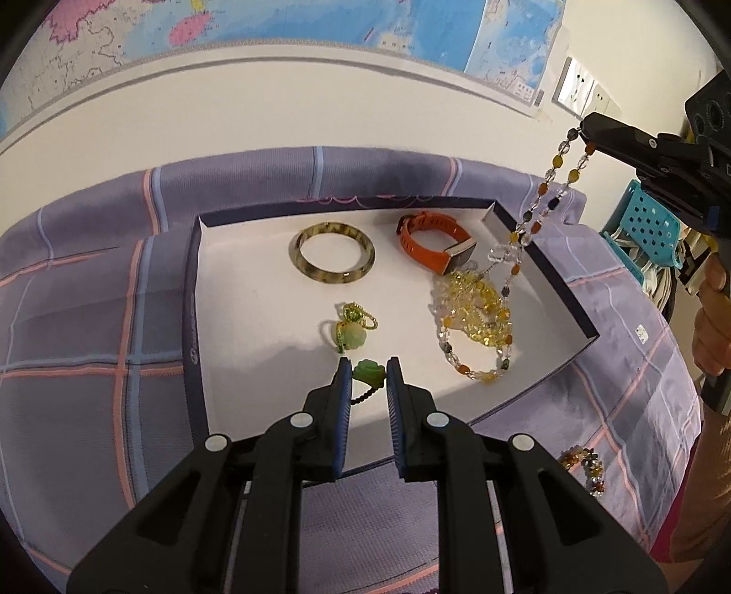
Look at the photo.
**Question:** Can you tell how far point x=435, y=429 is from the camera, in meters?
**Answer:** 0.071 meters.

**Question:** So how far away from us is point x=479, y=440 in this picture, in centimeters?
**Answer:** 6.7 centimeters.

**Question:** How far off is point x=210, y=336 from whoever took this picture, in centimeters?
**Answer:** 15.3 centimeters.

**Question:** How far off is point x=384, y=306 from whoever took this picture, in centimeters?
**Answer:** 19.6 centimeters.

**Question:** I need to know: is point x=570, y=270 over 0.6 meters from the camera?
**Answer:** No.

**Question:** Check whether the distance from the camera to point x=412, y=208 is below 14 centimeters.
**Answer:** No.

